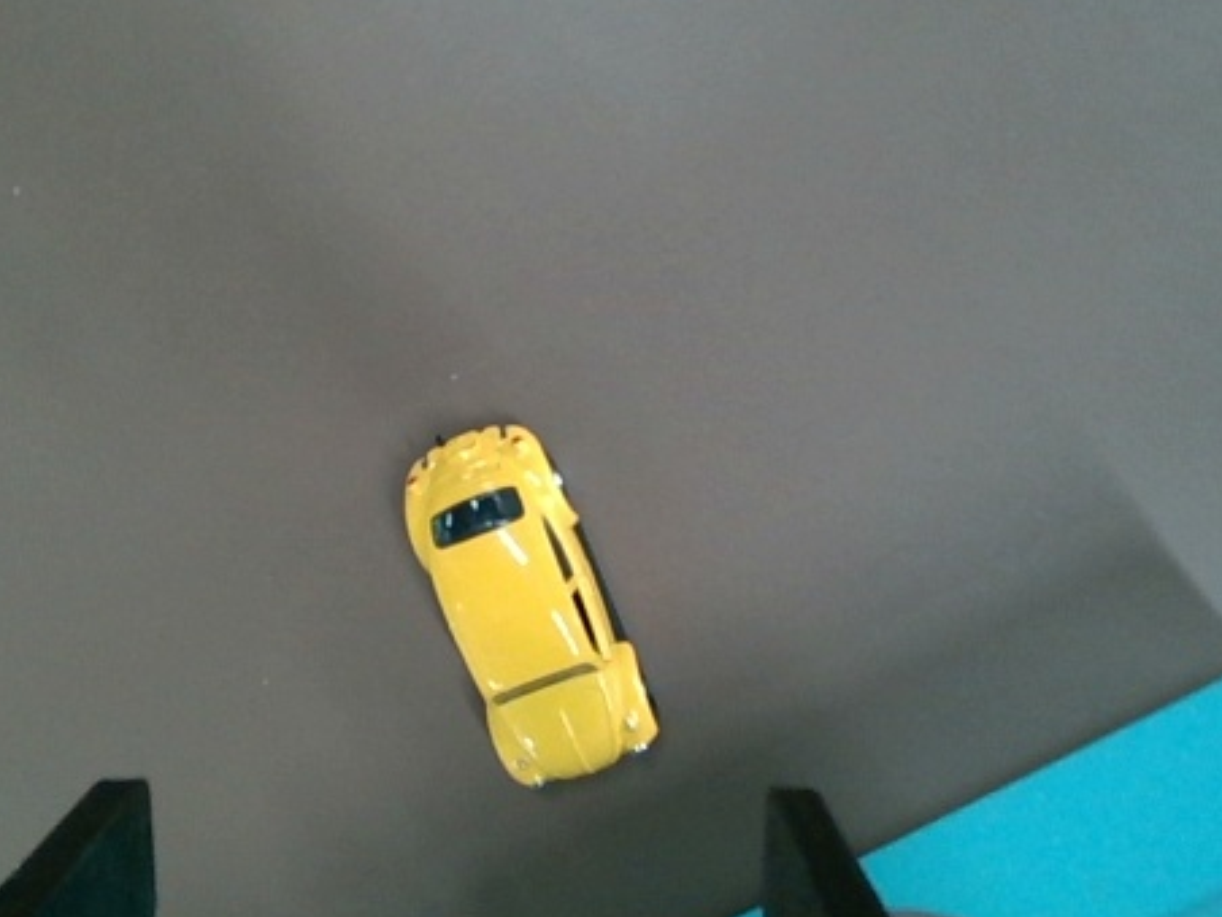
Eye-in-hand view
width of the car ... 0.045 metres
the car longest dimension ... 0.104 metres
measured depth of the car ... 0.287 metres
